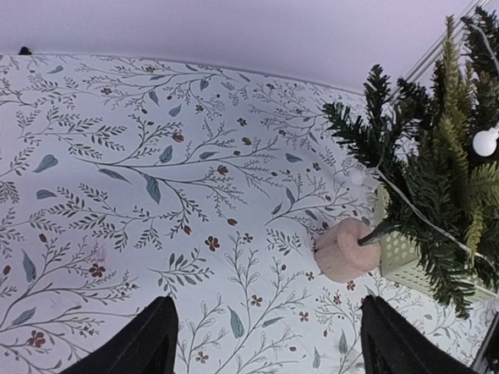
forward reach from fingertips to the basket at (401,268) - 21 cm
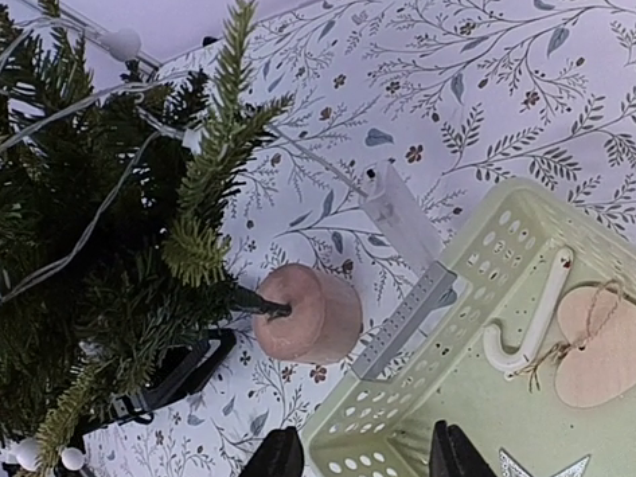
forward reach from fingertips to the wooden heart at (631,345) - 11 cm
